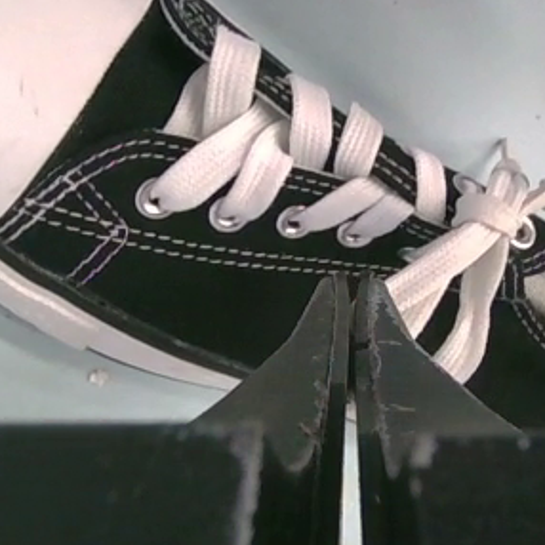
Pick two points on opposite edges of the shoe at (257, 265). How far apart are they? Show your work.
Physical span ≈ 7.6 cm
Opposite edges: (197, 381), (338, 111)
Span in the image = √((338 - 197)² + (381 - 111)²) = 305 px
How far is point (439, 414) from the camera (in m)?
0.083
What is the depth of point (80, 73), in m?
0.160
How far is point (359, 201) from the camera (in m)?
0.173
